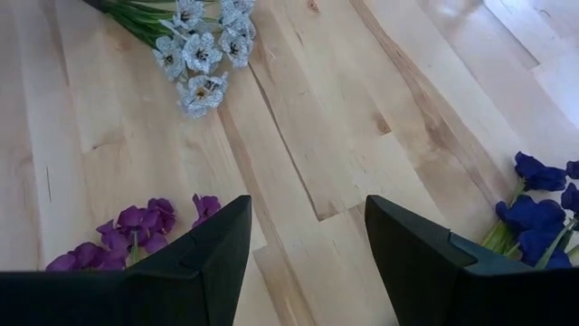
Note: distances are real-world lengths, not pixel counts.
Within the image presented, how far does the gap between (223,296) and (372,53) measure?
0.850 feet

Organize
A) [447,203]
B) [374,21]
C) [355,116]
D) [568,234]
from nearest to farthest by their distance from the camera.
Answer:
[568,234] → [447,203] → [355,116] → [374,21]

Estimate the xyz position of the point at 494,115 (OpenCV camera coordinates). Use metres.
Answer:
(0.172, -0.037, 0.243)

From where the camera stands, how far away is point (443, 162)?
0.772 ft

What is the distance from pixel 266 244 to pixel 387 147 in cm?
12.6

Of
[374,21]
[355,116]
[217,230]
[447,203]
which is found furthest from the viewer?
[374,21]

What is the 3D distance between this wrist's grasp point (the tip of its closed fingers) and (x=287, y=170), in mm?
137

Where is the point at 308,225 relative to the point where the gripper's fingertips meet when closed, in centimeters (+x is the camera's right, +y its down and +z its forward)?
(0.5, 3.3, 12.1)

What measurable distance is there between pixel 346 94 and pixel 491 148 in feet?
0.413

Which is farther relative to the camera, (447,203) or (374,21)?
(374,21)

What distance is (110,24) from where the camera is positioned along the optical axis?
0.316 m

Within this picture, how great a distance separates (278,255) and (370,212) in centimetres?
13.9

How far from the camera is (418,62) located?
0.266 m

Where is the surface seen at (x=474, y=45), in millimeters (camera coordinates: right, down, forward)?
(170, -104, 266)

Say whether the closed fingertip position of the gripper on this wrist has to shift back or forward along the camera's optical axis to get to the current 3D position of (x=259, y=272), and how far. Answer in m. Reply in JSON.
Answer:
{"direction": "forward", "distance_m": 0.114}

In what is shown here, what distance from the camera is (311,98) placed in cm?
26.5

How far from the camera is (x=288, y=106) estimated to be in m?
0.264

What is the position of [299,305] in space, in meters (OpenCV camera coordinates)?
(0.009, 0.106, 0.213)

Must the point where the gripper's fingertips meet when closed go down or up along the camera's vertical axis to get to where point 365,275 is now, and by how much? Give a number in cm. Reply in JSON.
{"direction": "down", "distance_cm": 6.7}

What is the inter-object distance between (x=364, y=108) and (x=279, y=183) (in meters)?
0.099

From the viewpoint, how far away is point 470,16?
0.905 feet

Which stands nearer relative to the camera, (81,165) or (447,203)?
(447,203)

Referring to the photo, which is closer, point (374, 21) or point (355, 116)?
point (355, 116)

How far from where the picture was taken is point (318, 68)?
0.274m

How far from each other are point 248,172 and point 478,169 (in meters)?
0.185

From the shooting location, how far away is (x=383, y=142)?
0.805 feet

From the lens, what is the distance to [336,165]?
0.798 feet
